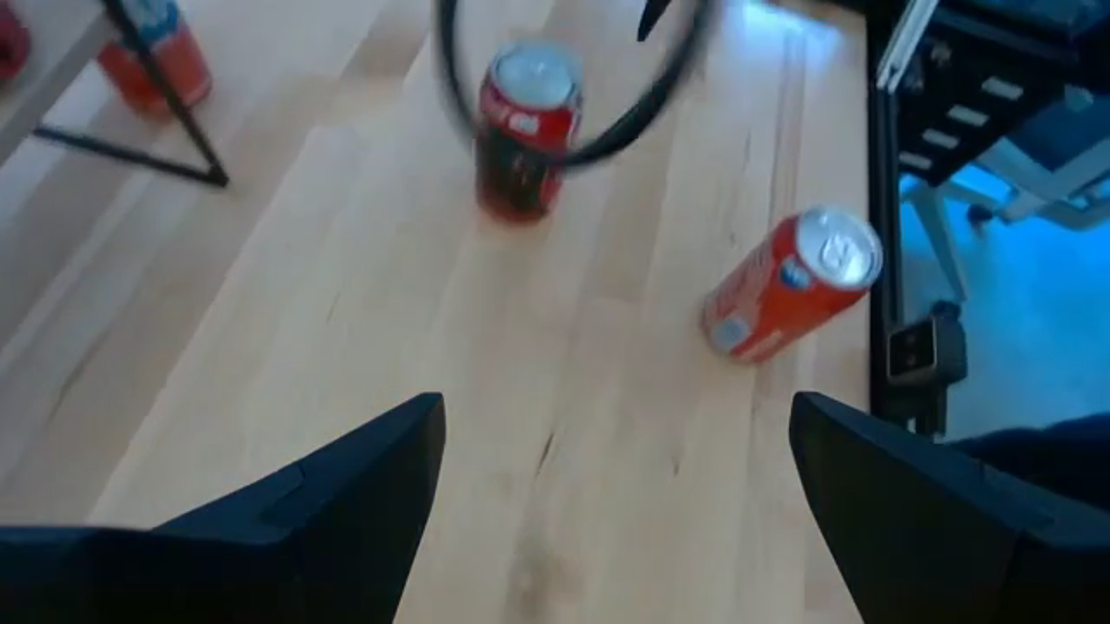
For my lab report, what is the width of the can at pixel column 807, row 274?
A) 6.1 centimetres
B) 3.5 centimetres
A)
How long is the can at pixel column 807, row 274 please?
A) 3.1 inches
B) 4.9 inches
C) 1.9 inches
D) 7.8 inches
B)
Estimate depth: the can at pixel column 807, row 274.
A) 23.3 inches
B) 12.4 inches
B)
